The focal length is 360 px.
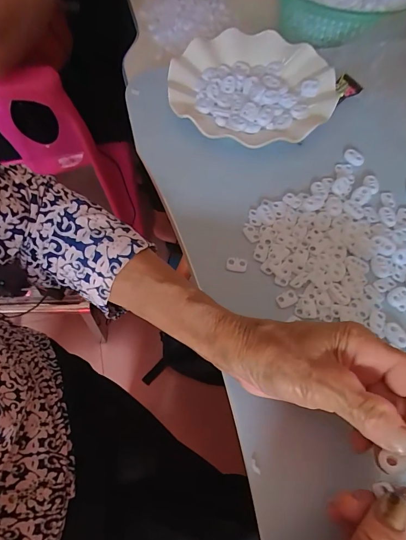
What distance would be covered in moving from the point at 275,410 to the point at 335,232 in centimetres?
17.6

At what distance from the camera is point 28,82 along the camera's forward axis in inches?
24.99

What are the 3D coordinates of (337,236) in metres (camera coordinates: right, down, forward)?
(0.123, -0.028, 0.338)

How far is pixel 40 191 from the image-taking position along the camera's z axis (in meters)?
0.29

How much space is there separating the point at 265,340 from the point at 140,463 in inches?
11.52

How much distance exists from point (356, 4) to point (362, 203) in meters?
0.33

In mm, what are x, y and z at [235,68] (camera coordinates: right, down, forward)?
(38, -237, 455)

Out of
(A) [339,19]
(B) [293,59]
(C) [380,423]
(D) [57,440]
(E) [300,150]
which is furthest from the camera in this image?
(A) [339,19]

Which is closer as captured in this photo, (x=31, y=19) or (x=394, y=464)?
(x=394, y=464)

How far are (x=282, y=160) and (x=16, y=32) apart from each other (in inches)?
19.65

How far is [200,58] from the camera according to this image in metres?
0.45

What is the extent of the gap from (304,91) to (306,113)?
36 mm

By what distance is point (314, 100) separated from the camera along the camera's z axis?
16.51 inches

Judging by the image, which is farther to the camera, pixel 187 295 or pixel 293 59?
pixel 293 59

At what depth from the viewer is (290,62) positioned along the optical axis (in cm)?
46.1

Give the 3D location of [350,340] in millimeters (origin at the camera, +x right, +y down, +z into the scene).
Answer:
(88, 43, 211)

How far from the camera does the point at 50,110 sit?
2.306 ft

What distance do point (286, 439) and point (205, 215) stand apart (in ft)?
1.18

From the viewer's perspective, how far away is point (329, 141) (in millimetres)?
407

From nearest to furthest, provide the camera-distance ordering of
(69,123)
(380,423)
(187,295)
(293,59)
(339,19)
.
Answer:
(380,423) < (187,295) < (293,59) < (339,19) < (69,123)

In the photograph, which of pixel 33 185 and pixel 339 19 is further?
pixel 339 19

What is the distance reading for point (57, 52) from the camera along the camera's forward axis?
0.67 metres

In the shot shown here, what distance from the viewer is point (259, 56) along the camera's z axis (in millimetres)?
462
